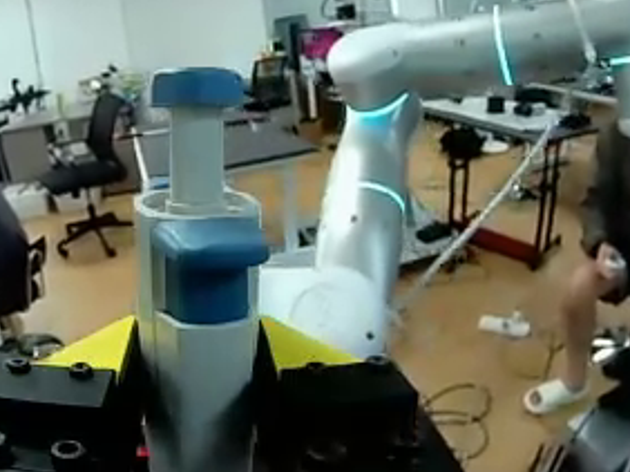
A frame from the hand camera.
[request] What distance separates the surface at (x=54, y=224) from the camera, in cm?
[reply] 317 cm
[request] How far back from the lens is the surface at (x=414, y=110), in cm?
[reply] 61 cm
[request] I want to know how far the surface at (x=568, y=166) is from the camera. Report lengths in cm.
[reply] 364 cm
